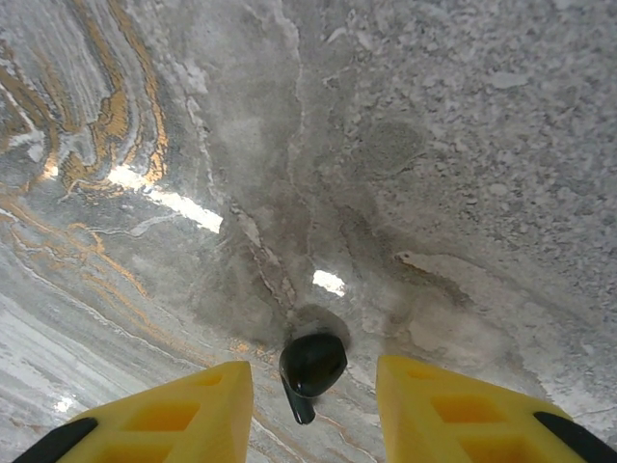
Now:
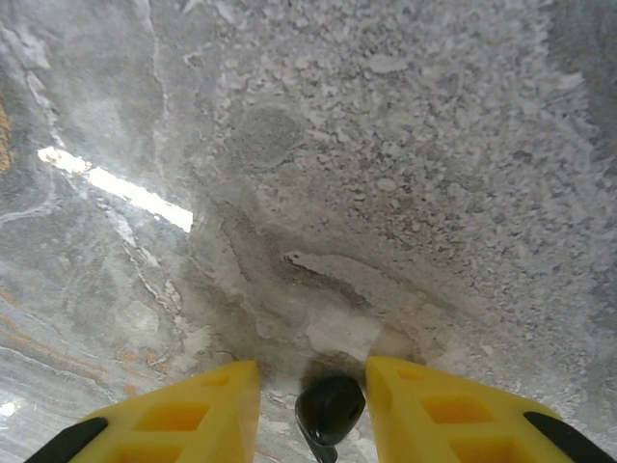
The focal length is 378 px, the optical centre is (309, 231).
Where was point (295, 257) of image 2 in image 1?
[405, 256]
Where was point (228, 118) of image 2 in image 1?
[356, 131]
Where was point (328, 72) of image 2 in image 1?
[452, 89]
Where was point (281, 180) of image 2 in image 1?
[400, 186]
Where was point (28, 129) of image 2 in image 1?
[181, 145]
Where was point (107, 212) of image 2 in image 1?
[239, 216]
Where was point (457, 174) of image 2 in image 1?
[568, 178]
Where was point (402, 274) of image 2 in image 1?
[506, 273]
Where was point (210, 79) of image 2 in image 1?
[345, 98]
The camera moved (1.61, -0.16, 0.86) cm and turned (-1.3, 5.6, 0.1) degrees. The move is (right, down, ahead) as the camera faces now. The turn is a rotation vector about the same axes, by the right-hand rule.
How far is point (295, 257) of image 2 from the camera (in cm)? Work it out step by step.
Match in image 1: (405, 256)
Lens distortion: small
Without the rotation = (405, 256) rotated by (1.3, -5.6, -0.1) degrees = (366, 247)
Parallax in x = 366 − 295 = 71 px
Pixels from centre = 366 − 309 = 57 px
Depth = (focal length × move right − pixels from centre × move ahead) / parallax = (378 × 1.61 − 57 × 0.86) / 71 = (608.58 − 49.02) / 71 = 559.56 / 71 = 7.9 cm
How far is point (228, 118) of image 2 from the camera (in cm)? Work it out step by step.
Match in image 1: (356, 131)
Lens distortion: small
Without the rotation = (356, 131) rotated by (1.3, -5.6, -0.1) degrees = (319, 122)
Parallax in x = 319 − 228 = 91 px
Pixels from centre = 319 − 309 = 10 px
Depth = (focal length × move right − pixels from centre × move ahead) / parallax = (378 × 1.61 − 10 × 0.86) / 91 = (608.58 − 8.6) / 91 = 599.98 / 91 = 6.6 cm
